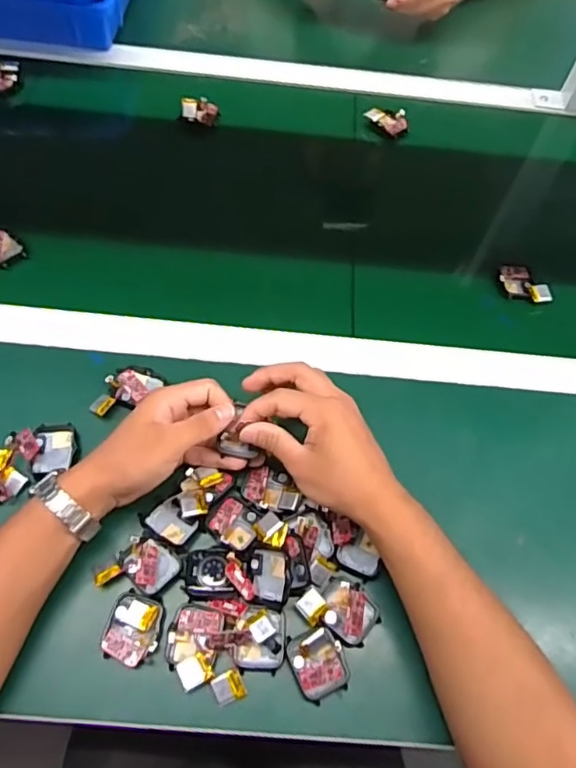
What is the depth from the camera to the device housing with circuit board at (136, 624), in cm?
42.4
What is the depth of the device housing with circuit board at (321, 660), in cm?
41.8
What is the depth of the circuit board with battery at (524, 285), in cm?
60.7
